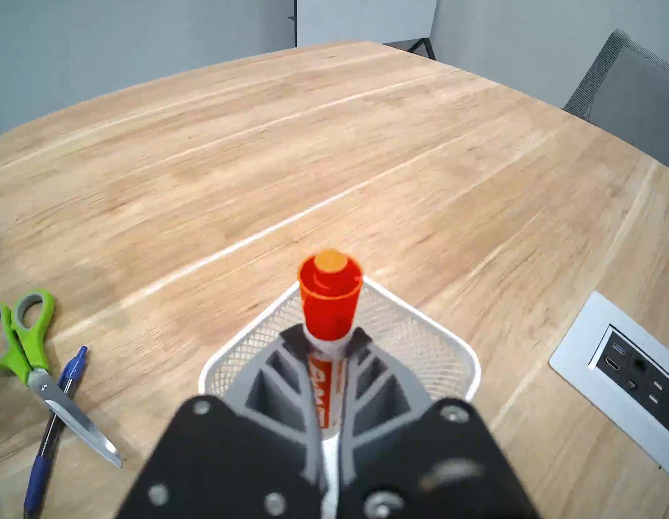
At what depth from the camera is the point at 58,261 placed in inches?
11.95

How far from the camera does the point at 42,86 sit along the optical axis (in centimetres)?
126.7

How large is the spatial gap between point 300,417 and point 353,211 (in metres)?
0.318

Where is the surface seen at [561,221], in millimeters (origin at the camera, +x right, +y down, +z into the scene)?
(280, -46, 394)

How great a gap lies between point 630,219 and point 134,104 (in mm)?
793

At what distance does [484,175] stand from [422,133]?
0.404 ft

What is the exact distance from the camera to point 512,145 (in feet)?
1.668

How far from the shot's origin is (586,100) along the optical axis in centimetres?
76.9

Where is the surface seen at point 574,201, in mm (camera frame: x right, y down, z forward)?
(323, -76, 426)

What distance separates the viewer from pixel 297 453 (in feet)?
0.220

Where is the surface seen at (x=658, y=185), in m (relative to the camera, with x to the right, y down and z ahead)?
(0.555, -0.123, 0.487)

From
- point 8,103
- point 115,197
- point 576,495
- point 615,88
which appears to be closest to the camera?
point 576,495

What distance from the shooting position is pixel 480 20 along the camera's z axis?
210.1 centimetres

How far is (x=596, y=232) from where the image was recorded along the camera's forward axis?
1.272 feet

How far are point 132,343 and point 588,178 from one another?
24.27 inches

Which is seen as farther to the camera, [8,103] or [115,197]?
[8,103]

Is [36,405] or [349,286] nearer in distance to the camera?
[349,286]

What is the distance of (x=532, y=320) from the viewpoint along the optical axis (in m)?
0.298

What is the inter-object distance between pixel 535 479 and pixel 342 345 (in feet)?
0.706

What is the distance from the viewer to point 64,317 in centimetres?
26.5

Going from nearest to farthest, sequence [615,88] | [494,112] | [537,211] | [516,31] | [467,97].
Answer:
[537,211]
[494,112]
[467,97]
[615,88]
[516,31]

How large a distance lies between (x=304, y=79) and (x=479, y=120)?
0.336 m

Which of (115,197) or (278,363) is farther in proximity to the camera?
(115,197)
